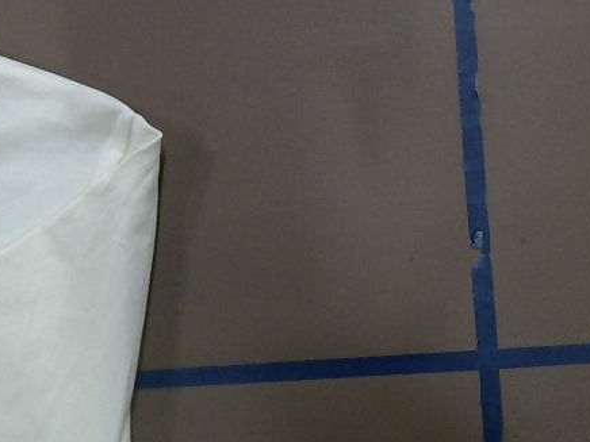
Q: What is the distance between the camera and the surface at 297,99? Report lengths in cm.
A: 31 cm
Q: I'm wondering how far the surface at 407,2 is from the surface at 279,308. Report lengths in cm.
A: 16 cm
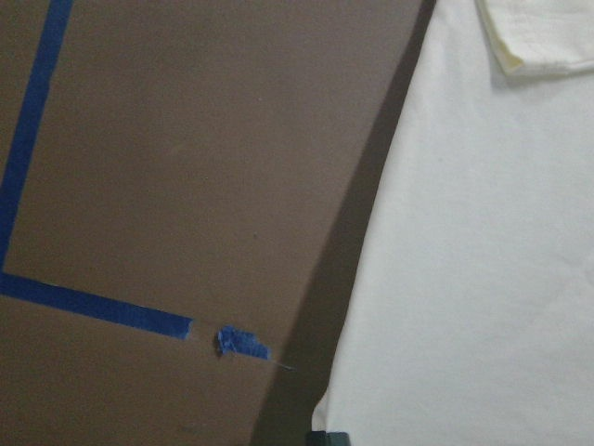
Q: What is the distance between the camera and the surface at 548,288? Report lengths in cm.
A: 20 cm
Q: I'm wondering how far the surface at 382,323 is from the surface at 488,103. Report lengths in cm.
A: 11 cm
